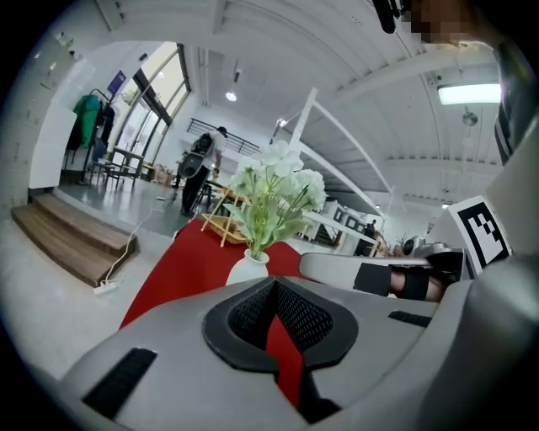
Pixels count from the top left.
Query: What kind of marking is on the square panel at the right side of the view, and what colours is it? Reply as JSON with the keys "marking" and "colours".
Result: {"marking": "blocky square marker pattern", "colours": ["black", "white"]}
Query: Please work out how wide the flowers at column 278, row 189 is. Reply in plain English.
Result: That'd be about 124 millimetres.
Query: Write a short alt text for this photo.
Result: A fisheye view past a gripper shows flowers in a small vase on a red surface inside a bright, high-ceilinged room.
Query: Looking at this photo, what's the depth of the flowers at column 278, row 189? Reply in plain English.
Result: Looks like 168 millimetres.
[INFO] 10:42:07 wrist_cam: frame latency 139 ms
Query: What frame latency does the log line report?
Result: The log line reports a frame latency of 139 ms.
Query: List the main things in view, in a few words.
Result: Gripper, flowers, vase, basket, red surface, steps, people, hanging clothes
